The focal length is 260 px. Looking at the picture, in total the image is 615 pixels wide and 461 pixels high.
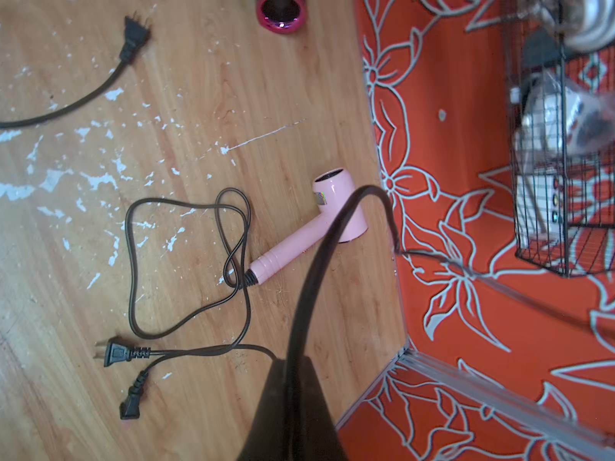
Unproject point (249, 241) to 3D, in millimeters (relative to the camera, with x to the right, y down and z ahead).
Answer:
(-94, 16, 405)

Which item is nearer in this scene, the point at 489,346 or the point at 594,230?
the point at 594,230

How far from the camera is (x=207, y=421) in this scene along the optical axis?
37.5 centimetres

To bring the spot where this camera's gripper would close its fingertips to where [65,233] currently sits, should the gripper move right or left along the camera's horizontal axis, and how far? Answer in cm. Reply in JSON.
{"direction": "left", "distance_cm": 25.6}

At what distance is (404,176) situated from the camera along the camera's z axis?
0.613m

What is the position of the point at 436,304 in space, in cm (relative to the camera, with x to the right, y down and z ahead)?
(31.6, 17.0, 66.1)

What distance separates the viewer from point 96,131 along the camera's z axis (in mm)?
274

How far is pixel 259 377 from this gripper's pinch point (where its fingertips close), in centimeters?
38.3

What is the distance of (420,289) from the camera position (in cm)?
68.0

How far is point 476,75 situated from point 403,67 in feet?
0.449

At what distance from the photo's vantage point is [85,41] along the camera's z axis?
0.265 m

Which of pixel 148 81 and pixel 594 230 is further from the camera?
pixel 594 230

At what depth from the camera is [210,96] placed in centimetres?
35.5

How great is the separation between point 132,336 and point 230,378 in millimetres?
157

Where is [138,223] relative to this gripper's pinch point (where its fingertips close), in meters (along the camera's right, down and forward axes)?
(-0.204, -0.056, 0.210)

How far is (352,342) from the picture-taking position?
0.577 m

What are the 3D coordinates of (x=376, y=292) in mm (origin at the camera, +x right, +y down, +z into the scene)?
(159, 135, 624)

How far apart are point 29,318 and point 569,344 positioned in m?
0.802

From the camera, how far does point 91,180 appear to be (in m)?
0.274

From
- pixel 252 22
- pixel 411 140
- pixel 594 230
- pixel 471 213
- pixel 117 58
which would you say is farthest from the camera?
pixel 411 140

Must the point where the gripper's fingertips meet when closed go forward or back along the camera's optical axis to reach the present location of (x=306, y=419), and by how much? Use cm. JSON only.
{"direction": "back", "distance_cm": 2.9}

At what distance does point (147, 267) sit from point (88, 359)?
4.36 inches

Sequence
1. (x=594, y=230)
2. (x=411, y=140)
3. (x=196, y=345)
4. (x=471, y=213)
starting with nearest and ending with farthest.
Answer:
(x=196, y=345)
(x=594, y=230)
(x=471, y=213)
(x=411, y=140)

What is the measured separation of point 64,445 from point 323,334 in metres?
0.386

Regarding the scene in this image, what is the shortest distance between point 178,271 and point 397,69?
1.820 feet

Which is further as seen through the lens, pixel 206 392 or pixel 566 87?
pixel 206 392

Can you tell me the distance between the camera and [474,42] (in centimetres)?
44.8
